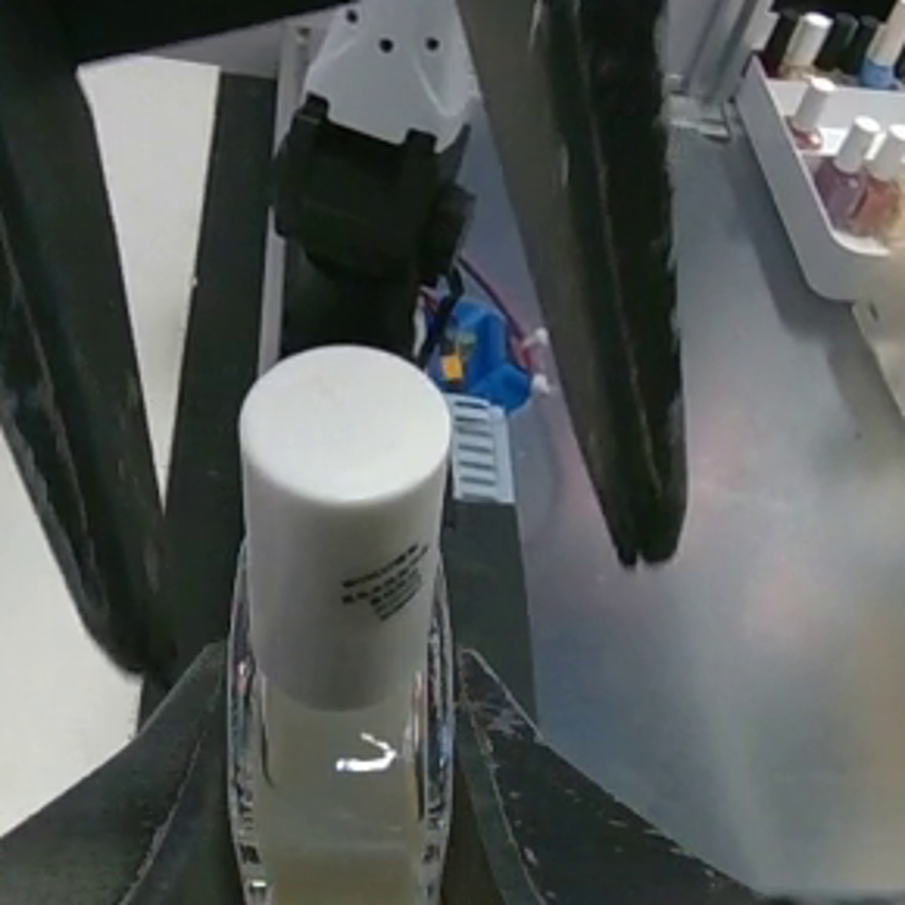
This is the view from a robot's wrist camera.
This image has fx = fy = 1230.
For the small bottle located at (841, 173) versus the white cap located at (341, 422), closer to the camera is the white cap.
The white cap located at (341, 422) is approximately 16 mm in width.
